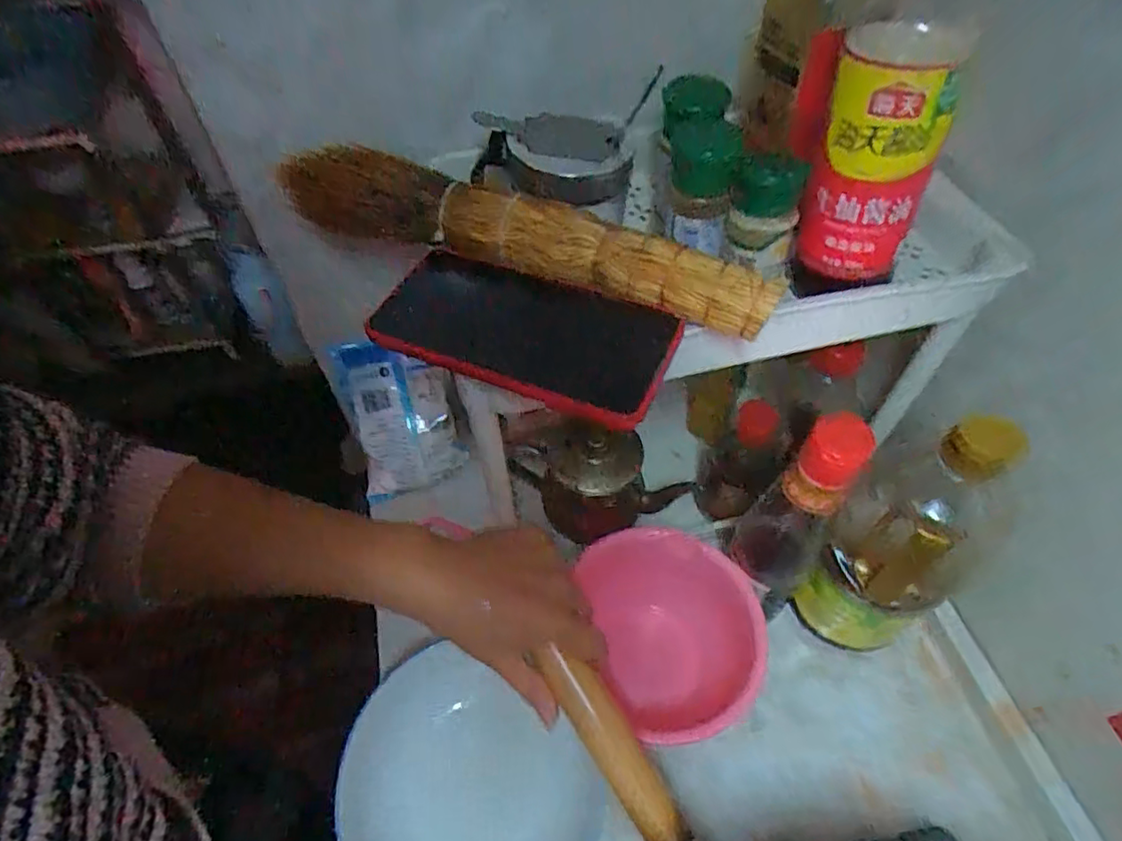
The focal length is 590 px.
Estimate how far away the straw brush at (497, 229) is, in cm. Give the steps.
Edge pixels: (274, 169), (780, 301)
True size parallel to the image plane ≈ 30.0 cm
Apparent size = √((780 - 274)² + (301 - 169)²) = 523 px
Depth = focal length × true size / apparent size = 590 × 30.0 / 523 = 33.8 cm
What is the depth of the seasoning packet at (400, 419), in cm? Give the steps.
Edge pixels: (367, 340), (409, 492)
True size parallel to the image plane ≈ 15.7 cm
Apparent size = √((409 - 367)² + (492 - 340)²) = 158 px
Depth = focal length × true size / apparent size = 590 × 15.7 / 158 = 58.6 cm
